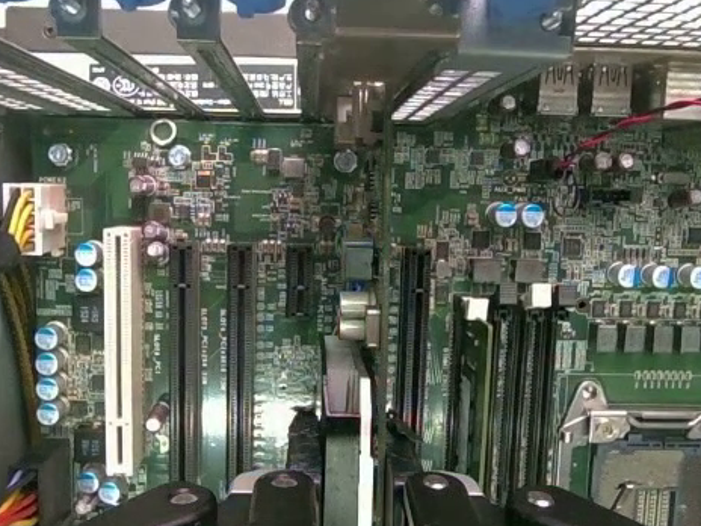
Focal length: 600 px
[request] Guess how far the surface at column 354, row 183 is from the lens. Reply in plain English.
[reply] Maybe 21.1 centimetres.
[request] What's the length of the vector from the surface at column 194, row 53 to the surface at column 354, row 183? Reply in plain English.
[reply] Best guess: 10.6 centimetres.
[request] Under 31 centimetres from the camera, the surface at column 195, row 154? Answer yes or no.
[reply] Yes
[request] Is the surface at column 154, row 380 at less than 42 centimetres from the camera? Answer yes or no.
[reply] Yes
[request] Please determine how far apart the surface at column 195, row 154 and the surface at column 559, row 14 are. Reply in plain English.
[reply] It comes to 13.9 centimetres.
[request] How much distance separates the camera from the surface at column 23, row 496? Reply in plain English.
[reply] Roughly 18.8 centimetres from the viewpoint.
